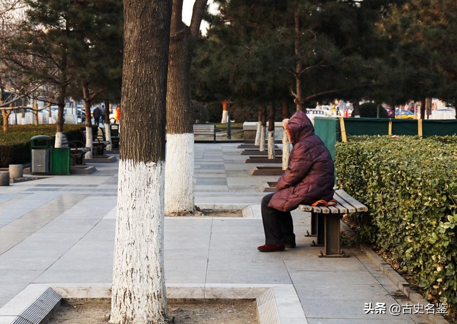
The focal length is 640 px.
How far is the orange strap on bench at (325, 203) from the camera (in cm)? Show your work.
Edge pixels: (311, 204), (337, 202)
Physical size: about 28.9 cm
Size in pixels = sqrt((337 - 311)^2 + (204 - 202)^2) = 26 px
Distance from the camera = focal length * physical size / size in pixels = 640 * 28.9 / 26 = 711.4 cm
